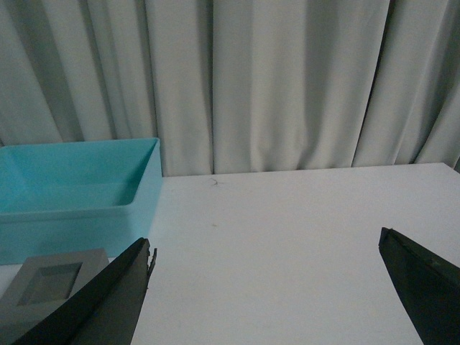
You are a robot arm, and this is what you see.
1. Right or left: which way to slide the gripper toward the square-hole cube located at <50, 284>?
I'm going with left.
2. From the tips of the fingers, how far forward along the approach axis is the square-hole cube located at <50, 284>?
Something like 14.6 centimeters.
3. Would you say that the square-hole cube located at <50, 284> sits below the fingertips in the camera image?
Yes.
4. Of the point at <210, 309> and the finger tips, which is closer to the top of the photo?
The finger tips are nearer the top of the photo than the point at <210, 309>.
